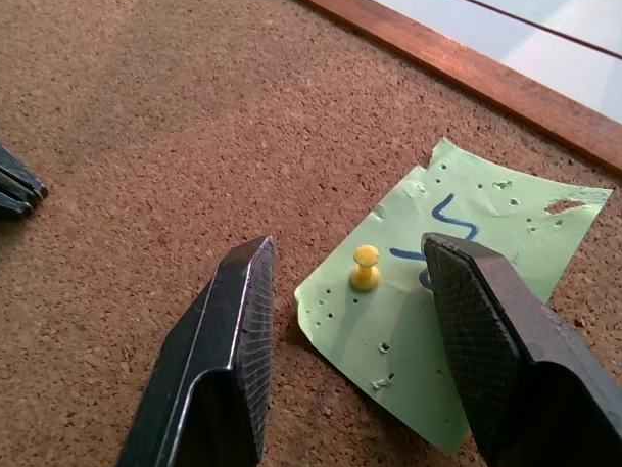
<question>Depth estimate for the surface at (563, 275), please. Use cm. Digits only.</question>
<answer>10.5</answer>
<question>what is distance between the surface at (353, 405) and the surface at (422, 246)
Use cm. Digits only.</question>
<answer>4.5</answer>
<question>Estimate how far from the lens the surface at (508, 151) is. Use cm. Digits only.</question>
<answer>12.8</answer>
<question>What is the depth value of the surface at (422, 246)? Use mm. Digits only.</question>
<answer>110</answer>
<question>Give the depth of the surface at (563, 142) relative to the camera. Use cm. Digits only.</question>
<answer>12.7</answer>
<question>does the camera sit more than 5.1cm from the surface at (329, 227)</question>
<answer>yes</answer>
